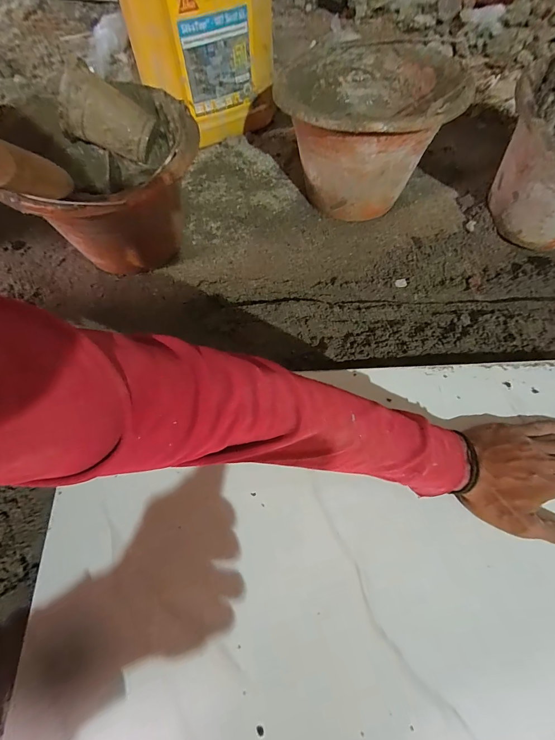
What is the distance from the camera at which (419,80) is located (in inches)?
18.96

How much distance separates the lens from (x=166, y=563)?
1.062 feet

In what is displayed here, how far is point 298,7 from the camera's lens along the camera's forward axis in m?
0.932

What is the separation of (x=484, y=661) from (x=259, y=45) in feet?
2.810

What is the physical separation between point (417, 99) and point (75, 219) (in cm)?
51.9

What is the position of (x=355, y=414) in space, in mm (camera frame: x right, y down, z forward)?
(58, 33, 241)

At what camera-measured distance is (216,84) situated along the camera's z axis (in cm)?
54.6

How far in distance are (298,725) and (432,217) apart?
659 mm

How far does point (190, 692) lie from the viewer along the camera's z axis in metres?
0.279

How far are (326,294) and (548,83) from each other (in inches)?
14.97

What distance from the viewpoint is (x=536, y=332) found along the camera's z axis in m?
0.441

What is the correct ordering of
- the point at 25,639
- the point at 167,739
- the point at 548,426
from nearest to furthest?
the point at 167,739, the point at 25,639, the point at 548,426

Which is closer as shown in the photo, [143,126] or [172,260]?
[143,126]

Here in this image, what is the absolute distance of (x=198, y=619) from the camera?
30.3cm

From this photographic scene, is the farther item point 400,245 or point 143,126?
point 400,245

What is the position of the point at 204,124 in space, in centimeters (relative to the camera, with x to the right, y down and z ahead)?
(-13.2, -44.4, 58.4)

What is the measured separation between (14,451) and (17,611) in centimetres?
31.1

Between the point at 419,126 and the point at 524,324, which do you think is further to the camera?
the point at 524,324

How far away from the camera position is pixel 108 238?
41.5 centimetres

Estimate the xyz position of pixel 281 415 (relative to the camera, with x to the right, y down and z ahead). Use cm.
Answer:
(0.2, 2.9, 20.5)

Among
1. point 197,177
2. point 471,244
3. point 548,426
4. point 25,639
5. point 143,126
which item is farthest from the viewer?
point 197,177

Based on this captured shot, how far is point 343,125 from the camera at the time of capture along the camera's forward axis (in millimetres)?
383

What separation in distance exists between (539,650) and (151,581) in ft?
1.187
